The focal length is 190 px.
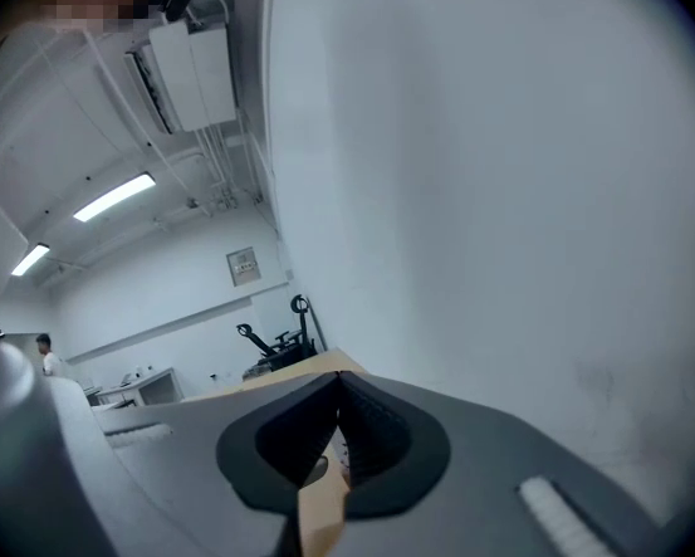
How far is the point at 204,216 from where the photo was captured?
261.6 cm

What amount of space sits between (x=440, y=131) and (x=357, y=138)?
16.7cm

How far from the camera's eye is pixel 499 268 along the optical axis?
0.149 m

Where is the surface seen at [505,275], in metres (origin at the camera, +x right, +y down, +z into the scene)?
(0.142, -0.002, 0.144)

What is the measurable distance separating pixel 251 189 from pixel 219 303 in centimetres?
184.3

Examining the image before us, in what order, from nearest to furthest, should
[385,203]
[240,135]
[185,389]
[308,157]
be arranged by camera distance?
1. [385,203]
2. [308,157]
3. [240,135]
4. [185,389]

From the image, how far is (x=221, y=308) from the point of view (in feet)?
8.594

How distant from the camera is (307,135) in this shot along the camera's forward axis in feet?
1.499

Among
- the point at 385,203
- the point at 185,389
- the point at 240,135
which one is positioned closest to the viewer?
the point at 385,203

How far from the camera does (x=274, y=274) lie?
2.859m

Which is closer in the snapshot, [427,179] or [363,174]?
[427,179]

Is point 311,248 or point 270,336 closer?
point 311,248

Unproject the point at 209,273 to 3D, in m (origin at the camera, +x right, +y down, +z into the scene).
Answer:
(-2.151, -0.080, 2.563)

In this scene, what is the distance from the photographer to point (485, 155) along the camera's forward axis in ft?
0.401

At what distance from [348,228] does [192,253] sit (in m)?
3.243

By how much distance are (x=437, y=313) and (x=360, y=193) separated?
0.788 feet

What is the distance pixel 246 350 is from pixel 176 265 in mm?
1781

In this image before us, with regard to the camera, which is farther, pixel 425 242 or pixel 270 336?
pixel 270 336

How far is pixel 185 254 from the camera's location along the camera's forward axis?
2464 mm

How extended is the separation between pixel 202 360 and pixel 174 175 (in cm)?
273.2

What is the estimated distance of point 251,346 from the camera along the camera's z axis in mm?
2686

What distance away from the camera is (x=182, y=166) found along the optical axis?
1748 mm

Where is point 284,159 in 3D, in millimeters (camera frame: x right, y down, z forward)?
(-308, -597, 829)
